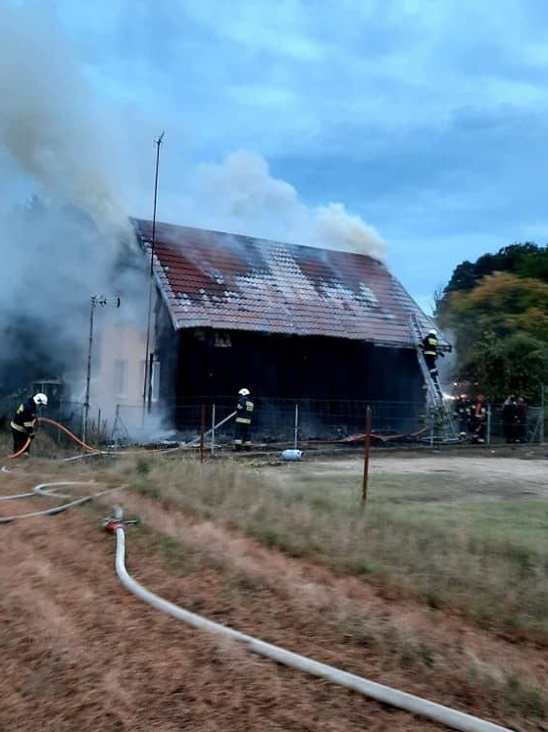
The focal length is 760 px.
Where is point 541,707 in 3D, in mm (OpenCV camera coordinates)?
(1195, 1527, 3405)

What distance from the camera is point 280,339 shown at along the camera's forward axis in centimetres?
1949

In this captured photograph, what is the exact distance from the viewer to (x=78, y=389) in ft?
64.9

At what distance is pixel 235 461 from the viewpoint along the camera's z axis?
14289mm

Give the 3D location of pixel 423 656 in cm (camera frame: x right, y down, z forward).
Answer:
(78, 150, 395)

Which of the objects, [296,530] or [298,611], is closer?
[298,611]

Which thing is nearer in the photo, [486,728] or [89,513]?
[486,728]

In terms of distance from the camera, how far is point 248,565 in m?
5.58

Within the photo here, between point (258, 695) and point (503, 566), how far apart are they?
269 centimetres

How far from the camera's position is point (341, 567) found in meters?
5.55

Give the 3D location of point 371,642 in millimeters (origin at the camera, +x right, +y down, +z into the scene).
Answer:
(526, 1498, 4121)

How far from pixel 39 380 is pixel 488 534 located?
15.8m

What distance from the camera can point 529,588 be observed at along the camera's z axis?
5.05 metres

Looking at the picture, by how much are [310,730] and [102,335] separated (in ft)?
57.0

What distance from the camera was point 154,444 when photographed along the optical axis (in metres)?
16.5

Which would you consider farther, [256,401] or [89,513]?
[256,401]

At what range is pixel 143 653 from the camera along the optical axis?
4018mm

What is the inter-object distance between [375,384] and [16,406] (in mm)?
10059

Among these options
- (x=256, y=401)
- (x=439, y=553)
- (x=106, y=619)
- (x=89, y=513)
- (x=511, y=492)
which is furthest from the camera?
(x=256, y=401)

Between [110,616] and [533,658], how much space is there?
7.93 ft

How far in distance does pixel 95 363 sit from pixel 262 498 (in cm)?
1259

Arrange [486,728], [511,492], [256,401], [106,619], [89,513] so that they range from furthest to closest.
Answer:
[256,401]
[511,492]
[89,513]
[106,619]
[486,728]

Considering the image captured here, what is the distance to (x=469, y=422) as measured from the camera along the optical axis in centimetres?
2132
